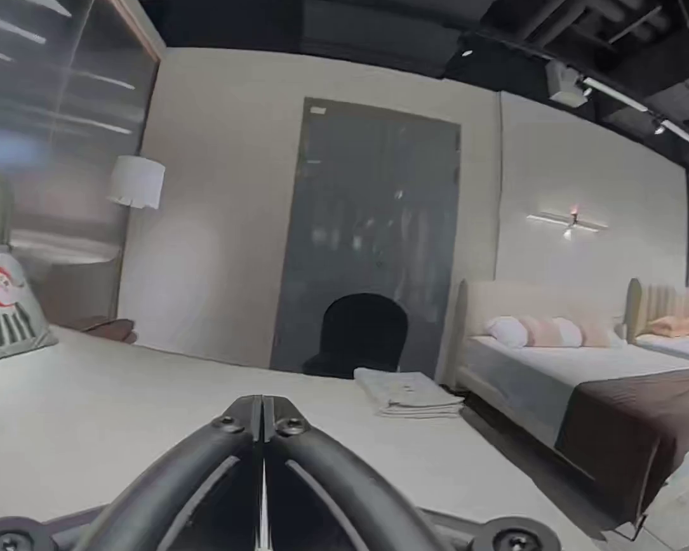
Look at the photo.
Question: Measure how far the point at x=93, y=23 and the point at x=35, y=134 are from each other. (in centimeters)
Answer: 89.5 centimeters

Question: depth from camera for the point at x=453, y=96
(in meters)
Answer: 3.030 meters

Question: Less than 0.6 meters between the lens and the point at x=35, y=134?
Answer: Nope

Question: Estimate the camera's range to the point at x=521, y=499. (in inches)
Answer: 25.0 inches

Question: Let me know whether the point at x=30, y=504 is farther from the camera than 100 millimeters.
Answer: Yep

